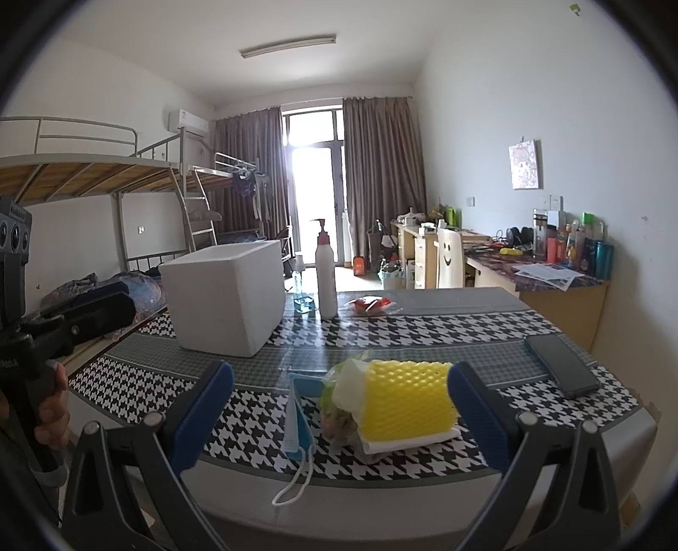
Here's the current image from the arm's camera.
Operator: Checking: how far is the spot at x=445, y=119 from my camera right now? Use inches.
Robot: 88.0 in
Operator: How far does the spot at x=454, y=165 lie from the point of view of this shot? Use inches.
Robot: 90.6 in
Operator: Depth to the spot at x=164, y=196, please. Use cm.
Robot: 257.3 cm
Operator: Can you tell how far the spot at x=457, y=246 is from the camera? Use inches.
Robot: 45.3 in
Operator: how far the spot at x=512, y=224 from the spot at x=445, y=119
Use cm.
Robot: 164.4 cm
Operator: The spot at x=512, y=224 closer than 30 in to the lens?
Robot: No
